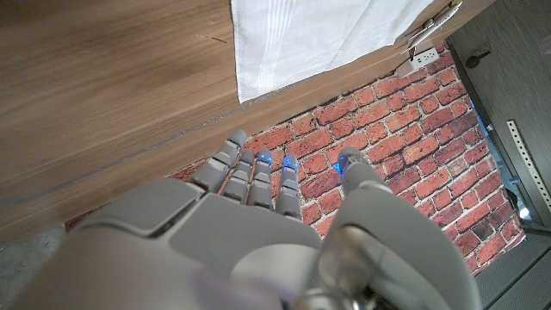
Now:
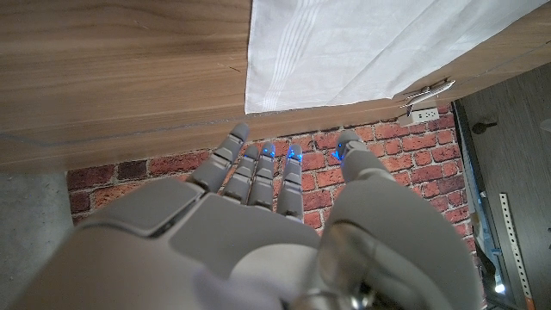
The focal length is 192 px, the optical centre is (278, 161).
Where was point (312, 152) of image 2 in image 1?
[316, 131]
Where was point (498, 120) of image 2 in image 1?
[490, 47]
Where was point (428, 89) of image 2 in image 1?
[431, 21]
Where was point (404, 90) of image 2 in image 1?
[406, 30]
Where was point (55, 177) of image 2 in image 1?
[53, 233]
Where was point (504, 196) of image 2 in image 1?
[511, 123]
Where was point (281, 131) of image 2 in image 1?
[278, 117]
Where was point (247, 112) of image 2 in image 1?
[242, 100]
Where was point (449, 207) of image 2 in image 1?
[467, 148]
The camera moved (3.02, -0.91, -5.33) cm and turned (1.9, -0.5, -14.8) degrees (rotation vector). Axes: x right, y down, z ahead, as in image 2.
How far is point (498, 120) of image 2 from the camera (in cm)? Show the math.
In image 1: (490, 47)
Lens distortion: small, but non-square pixels can throw off triangulation
Depth ≈ 152.8 cm
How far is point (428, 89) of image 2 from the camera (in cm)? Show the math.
In image 1: (431, 21)
Lens distortion: small, but non-square pixels can throw off triangulation
Depth ≈ 51.9 cm
